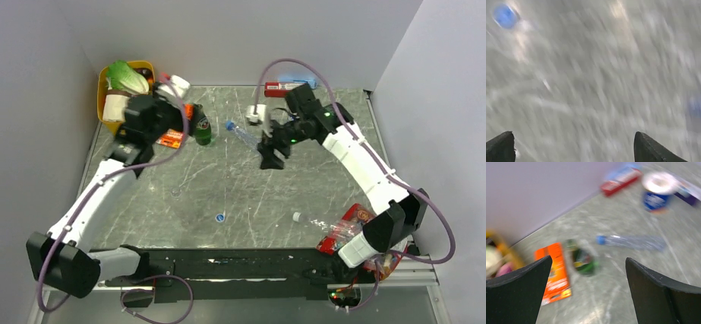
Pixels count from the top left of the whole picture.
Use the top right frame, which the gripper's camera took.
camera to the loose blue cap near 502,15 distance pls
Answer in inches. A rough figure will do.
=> It's roughly 15 in from the lens.
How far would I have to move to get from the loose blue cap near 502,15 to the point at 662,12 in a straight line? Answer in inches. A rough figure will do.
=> Approximately 8 in.
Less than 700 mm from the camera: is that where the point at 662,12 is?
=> yep
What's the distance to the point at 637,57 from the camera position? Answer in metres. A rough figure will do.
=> The point at 637,57 sits about 0.38 m away.
